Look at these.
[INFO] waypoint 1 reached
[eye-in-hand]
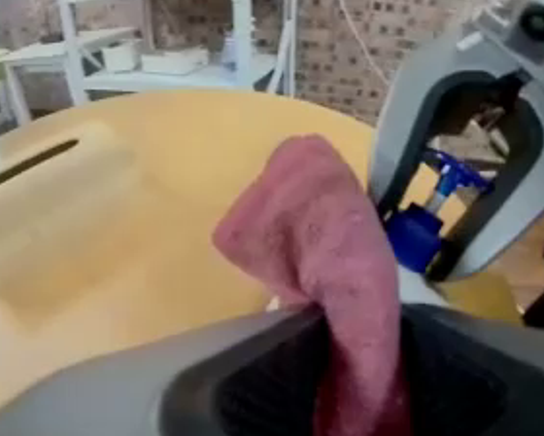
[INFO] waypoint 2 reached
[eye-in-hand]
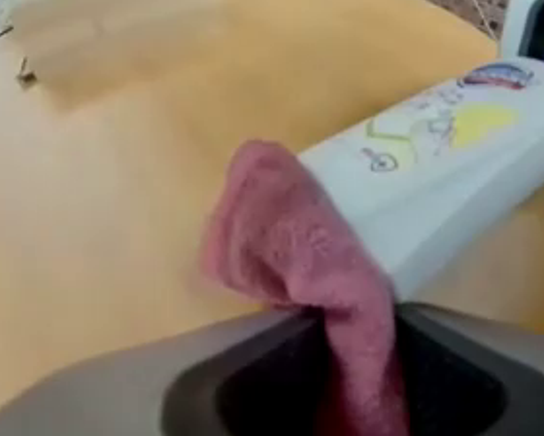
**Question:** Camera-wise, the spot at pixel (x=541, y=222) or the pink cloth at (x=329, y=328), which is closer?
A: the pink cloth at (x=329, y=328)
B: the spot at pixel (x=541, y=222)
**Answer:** A

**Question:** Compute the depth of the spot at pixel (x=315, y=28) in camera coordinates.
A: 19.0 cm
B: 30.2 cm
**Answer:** B

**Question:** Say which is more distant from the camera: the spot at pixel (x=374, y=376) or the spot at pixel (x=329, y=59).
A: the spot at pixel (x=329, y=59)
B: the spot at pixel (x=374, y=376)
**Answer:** A

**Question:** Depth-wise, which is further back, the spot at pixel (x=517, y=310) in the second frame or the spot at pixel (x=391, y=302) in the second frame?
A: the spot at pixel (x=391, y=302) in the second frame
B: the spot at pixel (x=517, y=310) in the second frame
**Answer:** B

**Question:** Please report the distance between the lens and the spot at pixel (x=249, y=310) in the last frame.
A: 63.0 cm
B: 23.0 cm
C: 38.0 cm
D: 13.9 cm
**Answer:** D

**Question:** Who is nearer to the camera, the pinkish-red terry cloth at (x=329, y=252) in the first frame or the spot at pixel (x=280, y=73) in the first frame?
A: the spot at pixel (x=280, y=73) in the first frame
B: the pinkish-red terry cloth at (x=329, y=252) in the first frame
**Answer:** B

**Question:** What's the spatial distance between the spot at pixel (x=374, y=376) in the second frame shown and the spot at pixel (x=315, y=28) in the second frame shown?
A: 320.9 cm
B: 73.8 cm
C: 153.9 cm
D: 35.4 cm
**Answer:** D

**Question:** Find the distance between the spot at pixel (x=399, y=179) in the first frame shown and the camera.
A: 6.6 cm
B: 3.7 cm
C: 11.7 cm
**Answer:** C

